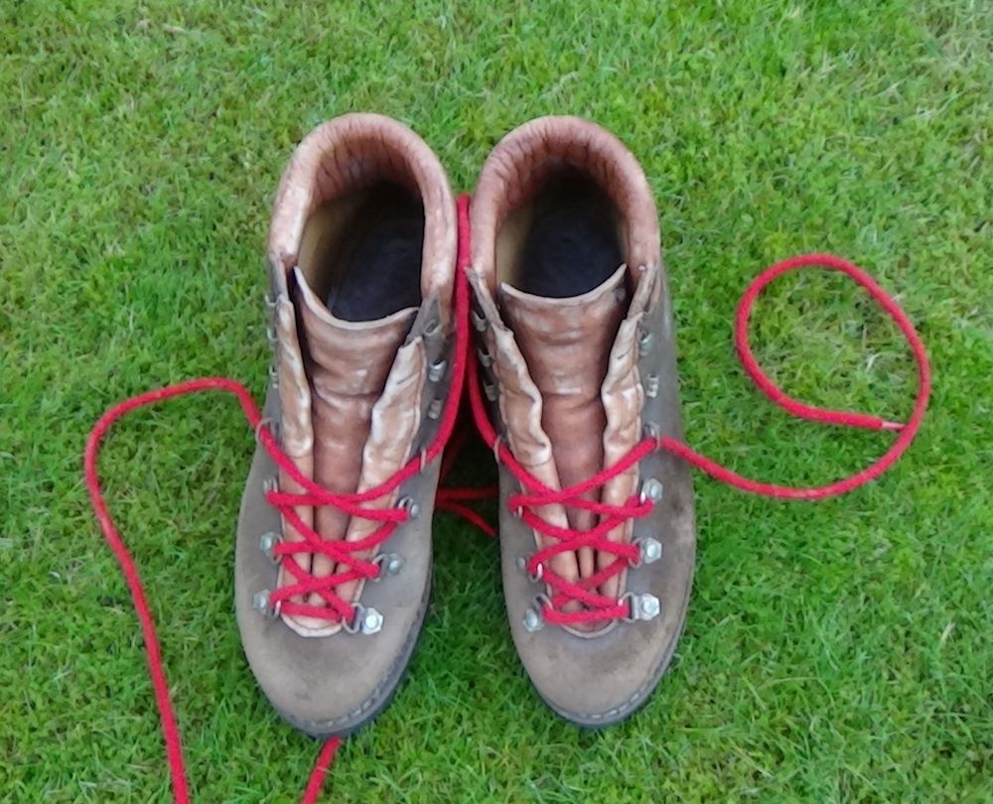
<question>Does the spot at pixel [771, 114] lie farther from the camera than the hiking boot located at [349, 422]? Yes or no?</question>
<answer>Yes</answer>
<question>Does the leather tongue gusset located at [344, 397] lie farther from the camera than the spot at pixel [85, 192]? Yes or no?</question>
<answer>No</answer>
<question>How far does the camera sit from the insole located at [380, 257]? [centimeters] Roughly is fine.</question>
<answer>82</answer>
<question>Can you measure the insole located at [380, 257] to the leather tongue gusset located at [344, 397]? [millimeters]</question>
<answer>93</answer>
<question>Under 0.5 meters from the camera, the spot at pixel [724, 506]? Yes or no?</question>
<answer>No</answer>
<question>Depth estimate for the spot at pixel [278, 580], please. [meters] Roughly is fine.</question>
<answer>0.80</answer>
